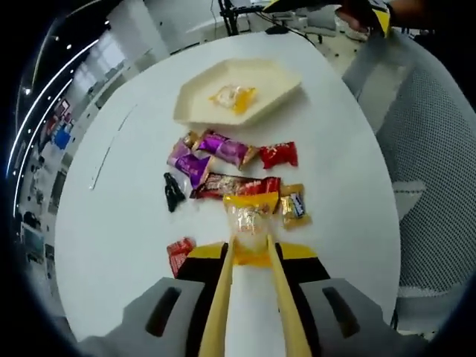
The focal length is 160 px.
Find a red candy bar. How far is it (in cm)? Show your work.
Position in the image: (273, 155)
Edge pixels: (260, 156), (297, 153)
Apparent size = sqrt((297 - 260)^2 + (156 - 153)^2) = 37 px
Actual size: about 4.1 cm
Depth = focal length * actual size / apparent size = 160 * 4.1 / 37 = 17.7 cm
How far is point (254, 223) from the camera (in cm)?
13.7
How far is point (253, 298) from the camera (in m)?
0.118
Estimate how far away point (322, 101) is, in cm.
21.0
